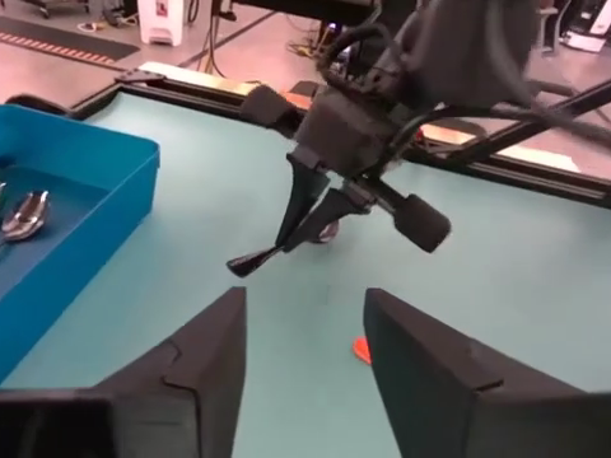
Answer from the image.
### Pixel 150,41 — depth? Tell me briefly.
Approximately 344.0 centimeters.

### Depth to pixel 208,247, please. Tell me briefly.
Maybe 37.9 centimeters.

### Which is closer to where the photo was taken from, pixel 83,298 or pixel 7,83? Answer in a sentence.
That would be pixel 83,298.

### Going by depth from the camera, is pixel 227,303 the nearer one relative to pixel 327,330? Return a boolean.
true

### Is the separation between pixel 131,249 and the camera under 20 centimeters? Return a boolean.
false

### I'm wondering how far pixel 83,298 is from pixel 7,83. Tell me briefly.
Roughly 293.3 centimeters.

